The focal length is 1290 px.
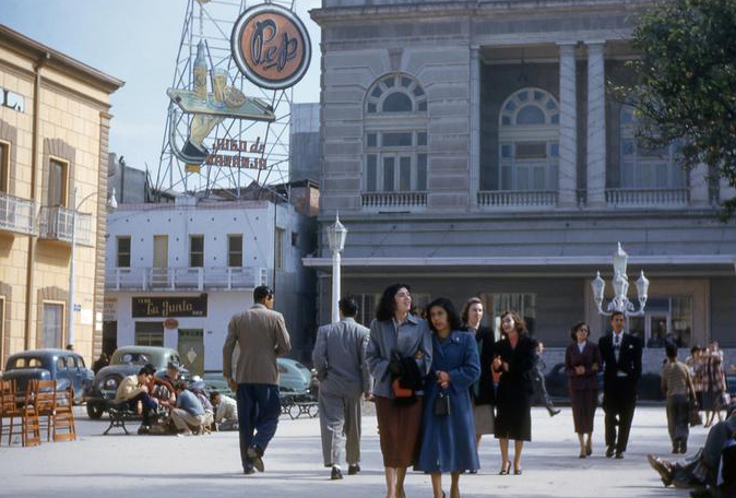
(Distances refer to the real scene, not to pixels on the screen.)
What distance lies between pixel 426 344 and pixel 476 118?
35.7 metres

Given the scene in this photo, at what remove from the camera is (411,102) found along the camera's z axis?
155ft

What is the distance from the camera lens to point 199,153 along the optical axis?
53.9 meters

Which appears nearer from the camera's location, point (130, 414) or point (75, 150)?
point (130, 414)

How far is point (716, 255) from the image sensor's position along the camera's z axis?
43423 millimetres

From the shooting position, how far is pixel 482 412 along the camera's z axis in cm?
1529

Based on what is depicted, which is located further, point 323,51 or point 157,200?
point 157,200

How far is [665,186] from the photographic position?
153 feet

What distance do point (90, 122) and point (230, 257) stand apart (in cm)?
1727

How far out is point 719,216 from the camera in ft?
55.9

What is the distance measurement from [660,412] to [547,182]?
16.3 meters

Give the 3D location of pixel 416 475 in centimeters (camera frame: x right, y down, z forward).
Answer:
(54, 252, 1433)

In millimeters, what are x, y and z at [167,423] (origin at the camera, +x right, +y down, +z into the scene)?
(-3581, 3113, 23083)

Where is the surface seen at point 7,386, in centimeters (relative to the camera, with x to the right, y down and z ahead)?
(-570, 216, 2041)

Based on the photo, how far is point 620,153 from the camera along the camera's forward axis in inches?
1869

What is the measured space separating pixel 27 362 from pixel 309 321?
24947 millimetres

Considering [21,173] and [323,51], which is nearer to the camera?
[21,173]

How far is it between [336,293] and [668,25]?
1410 cm

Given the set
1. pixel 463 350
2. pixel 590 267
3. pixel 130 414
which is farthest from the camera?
pixel 590 267

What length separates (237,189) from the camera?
5377 cm

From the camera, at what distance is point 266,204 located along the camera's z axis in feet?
170

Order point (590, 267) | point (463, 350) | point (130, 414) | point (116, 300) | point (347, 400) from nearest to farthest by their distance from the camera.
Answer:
point (463, 350), point (347, 400), point (130, 414), point (590, 267), point (116, 300)

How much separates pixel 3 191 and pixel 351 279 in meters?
18.7
